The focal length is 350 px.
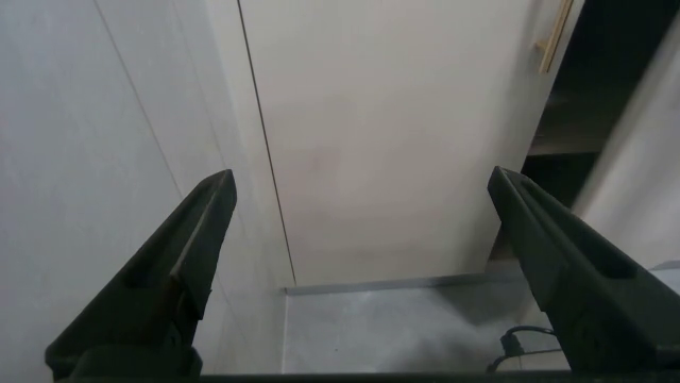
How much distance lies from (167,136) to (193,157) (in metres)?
0.047

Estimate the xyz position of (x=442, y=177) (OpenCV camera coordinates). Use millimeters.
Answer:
(161, -31, 531)

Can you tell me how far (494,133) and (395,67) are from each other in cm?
18.4

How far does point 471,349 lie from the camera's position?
695mm

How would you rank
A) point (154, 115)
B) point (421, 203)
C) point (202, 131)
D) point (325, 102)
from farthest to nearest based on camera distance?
1. point (421, 203)
2. point (325, 102)
3. point (202, 131)
4. point (154, 115)

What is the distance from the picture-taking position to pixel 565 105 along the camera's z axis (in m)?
0.486

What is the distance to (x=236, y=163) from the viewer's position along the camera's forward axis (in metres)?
0.429

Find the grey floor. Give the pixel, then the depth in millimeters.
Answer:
(393, 330), 730 millimeters

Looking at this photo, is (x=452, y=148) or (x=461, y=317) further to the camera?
(x=461, y=317)

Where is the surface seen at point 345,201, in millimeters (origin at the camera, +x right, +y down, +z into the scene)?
(12, 7, 547)

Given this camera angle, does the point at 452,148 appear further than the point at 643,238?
No

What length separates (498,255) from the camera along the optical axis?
71.1cm

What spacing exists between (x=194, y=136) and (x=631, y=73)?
0.559 meters

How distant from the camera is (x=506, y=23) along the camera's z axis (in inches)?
15.04

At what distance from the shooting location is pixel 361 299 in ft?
2.540

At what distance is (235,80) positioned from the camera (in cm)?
39.6

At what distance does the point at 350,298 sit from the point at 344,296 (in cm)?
1.3

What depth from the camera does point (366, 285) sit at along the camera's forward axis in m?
0.781
